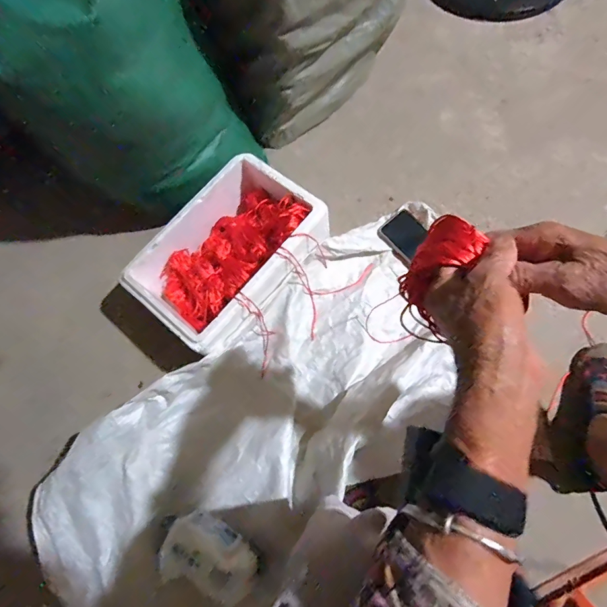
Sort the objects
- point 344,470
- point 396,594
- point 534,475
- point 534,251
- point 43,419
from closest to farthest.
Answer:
1. point 396,594
2. point 534,251
3. point 344,470
4. point 534,475
5. point 43,419

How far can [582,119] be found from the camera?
894 mm

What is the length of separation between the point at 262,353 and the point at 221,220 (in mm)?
282

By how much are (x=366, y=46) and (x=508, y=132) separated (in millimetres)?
379

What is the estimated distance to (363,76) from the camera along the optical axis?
2.986ft

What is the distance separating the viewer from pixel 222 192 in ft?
2.498

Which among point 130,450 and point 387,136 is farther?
point 387,136

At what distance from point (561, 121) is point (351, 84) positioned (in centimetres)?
48.2

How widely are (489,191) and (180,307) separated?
721mm

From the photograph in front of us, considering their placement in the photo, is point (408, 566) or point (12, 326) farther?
point (12, 326)

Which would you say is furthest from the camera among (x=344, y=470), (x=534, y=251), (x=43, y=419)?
(x=43, y=419)

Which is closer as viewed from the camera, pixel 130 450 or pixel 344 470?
pixel 344 470

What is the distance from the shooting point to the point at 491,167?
881 millimetres

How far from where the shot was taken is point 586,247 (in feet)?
0.876

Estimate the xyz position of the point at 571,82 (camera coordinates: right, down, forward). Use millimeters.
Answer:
(615, -509, 887)

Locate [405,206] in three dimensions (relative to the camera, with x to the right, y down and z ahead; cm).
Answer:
(21.5, -20.5, 81.4)

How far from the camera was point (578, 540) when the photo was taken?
0.622 meters

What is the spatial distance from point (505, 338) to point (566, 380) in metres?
0.580

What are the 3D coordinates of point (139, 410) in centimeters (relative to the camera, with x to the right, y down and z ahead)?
(-28.5, 18.5, 67.1)

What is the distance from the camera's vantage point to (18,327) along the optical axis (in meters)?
1.025

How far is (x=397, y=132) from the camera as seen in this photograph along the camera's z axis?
915mm

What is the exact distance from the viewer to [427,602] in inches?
7.45

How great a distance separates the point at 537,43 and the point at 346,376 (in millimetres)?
949
